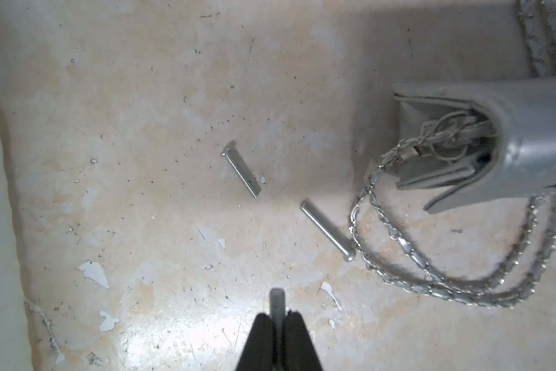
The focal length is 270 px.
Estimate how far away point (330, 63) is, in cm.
16.8
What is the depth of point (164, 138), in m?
0.165
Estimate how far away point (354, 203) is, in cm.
17.1
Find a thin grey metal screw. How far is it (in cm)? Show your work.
Pixel: (342, 242)
Edge pixels: (304, 200), (354, 257)
Size in pixels = sqrt((354 - 304)^2 + (257 - 200)^2) = 76 px
Physical size: about 4.4 cm
Distance = focal length * physical size / size in pixels = 270 * 4.4 / 76 = 15.6 cm
